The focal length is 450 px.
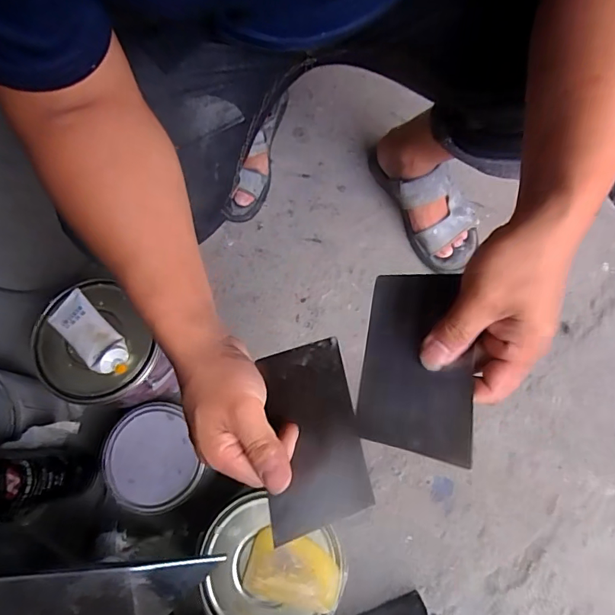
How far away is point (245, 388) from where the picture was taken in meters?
0.304

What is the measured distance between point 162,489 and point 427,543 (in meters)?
0.371

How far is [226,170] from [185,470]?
376 millimetres

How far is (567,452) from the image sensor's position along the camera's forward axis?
657mm

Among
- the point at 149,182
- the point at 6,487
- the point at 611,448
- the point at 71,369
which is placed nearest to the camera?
the point at 149,182

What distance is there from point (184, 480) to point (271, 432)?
1.098 feet

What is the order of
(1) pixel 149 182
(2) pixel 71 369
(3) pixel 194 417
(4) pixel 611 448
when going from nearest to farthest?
(3) pixel 194 417 → (1) pixel 149 182 → (2) pixel 71 369 → (4) pixel 611 448

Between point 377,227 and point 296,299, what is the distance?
18.8 centimetres

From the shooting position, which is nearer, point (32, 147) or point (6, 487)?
point (32, 147)

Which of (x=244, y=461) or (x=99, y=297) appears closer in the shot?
(x=244, y=461)

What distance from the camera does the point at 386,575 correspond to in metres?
0.618

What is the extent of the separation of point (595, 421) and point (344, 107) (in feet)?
2.213

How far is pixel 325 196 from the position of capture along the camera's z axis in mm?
774

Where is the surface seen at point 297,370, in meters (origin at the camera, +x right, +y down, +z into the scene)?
(-0.008, 0.050, 0.353)

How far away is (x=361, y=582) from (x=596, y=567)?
0.338 m

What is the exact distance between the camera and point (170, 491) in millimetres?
570

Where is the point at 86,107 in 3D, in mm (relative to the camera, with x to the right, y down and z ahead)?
(-154, -140, 314)

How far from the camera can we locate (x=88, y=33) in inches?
10.93

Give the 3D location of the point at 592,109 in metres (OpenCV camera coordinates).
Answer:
(0.175, -0.122, 0.275)

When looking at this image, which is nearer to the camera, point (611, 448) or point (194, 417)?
point (194, 417)

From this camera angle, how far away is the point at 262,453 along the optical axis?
0.294m

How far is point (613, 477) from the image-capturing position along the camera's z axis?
658mm

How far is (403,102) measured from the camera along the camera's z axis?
829mm
